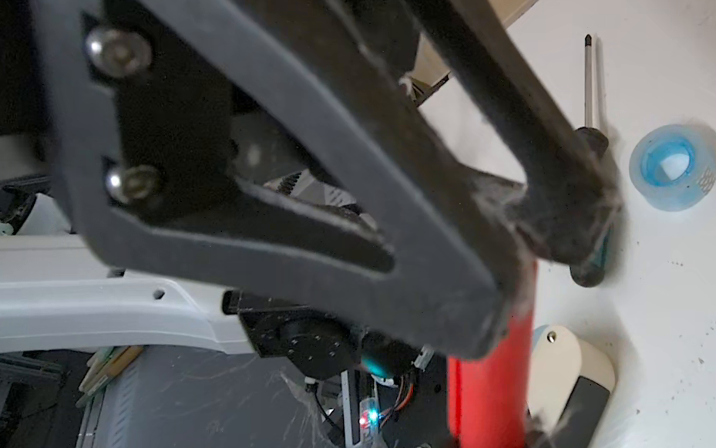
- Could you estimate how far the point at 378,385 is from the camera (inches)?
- About 16 in from the camera.
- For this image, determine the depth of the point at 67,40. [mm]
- It's 85 mm away.
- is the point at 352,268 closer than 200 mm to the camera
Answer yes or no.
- yes
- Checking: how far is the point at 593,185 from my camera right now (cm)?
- Maybe 7 cm.
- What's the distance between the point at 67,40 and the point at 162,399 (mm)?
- About 652 mm apart.
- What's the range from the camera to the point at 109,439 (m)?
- Depth: 0.73 m.
